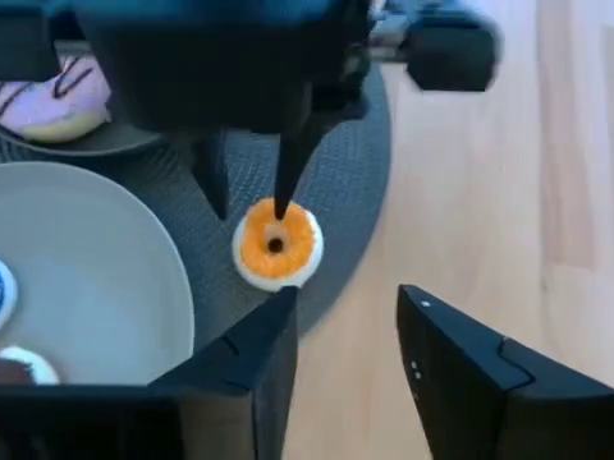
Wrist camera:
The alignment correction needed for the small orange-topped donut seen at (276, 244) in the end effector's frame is 26 mm left and 28 mm down.
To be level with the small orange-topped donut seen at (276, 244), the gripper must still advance 118 mm.
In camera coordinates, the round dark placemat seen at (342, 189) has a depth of 253 mm.
